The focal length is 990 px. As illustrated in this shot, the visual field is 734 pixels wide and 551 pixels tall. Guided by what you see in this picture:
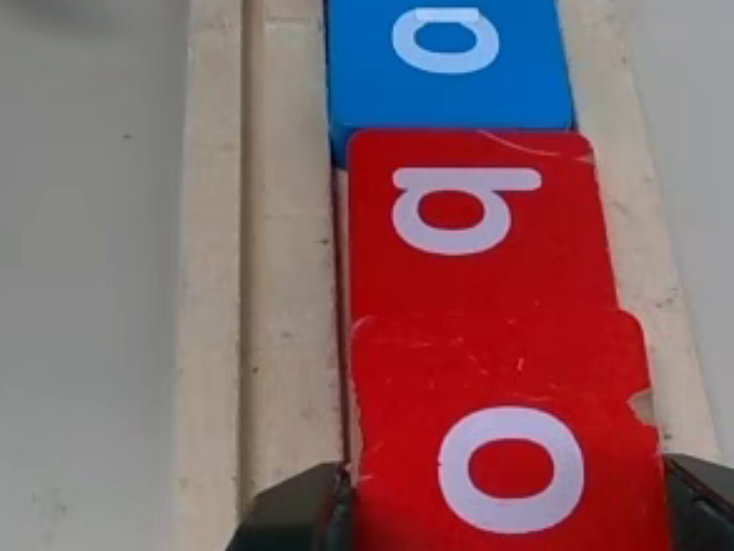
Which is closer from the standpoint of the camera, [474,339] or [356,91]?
[474,339]

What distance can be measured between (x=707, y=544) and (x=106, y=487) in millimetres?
65

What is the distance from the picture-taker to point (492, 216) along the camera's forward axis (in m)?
0.11

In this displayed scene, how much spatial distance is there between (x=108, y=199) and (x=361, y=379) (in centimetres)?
5.2

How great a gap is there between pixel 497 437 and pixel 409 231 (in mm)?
27

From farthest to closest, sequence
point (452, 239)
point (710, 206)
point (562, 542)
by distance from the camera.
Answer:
1. point (710, 206)
2. point (452, 239)
3. point (562, 542)

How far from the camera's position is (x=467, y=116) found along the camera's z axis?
12.4 centimetres

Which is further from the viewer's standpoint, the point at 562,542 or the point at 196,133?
the point at 196,133

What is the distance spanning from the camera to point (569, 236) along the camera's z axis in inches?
4.29

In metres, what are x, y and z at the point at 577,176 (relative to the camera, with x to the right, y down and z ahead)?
(0.024, -0.011, 0.113)

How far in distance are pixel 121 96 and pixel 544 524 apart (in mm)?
87

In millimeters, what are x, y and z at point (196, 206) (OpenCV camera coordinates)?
(-21, -8, 128)

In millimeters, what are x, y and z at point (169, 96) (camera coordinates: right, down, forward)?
(-27, -24, 141)

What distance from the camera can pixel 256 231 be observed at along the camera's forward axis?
0.12 m

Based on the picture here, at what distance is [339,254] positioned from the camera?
12.3cm

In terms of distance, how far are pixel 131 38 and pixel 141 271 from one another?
0.04 meters

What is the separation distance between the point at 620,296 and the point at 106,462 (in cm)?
6.4

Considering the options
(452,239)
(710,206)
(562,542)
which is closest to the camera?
(562,542)

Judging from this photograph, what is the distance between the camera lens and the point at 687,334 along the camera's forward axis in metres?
0.12

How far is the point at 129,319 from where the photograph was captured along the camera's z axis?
121 mm

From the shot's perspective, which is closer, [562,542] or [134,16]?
[562,542]

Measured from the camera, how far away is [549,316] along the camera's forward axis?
0.330 ft

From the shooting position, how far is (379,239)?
10.8 cm
